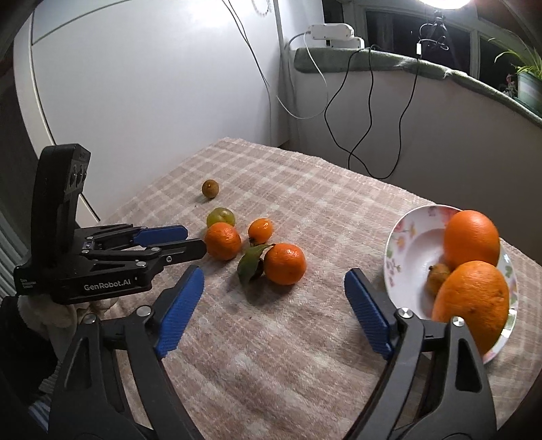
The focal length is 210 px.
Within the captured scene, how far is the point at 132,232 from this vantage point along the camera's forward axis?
0.579 ft

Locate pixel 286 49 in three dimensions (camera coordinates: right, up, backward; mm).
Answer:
(42, 497, -490)

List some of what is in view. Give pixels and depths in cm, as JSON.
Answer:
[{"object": "tangerine", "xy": [223, 241], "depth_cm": 19.6}, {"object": "flowered white plate", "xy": [406, 250], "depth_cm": 16.6}, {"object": "small brown fruit", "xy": [438, 277], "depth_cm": 13.1}]

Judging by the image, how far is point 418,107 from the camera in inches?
14.09

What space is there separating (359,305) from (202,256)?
5.36 inches

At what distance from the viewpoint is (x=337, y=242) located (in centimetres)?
21.2

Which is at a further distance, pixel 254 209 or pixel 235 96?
pixel 235 96

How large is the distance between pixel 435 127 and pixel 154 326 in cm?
58.8

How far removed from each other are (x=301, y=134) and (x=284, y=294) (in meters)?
0.586

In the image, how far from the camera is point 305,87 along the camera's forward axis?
535 mm

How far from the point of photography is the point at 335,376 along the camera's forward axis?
11.5cm

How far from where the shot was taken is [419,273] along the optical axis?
0.160m

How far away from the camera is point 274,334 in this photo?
14.9 cm

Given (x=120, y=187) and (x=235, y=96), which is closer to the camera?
(x=120, y=187)

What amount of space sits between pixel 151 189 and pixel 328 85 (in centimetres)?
50.1

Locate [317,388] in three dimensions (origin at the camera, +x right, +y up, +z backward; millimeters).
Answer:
(33, -128, -110)

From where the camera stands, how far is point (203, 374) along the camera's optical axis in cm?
12.4

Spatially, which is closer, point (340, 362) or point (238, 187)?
point (340, 362)
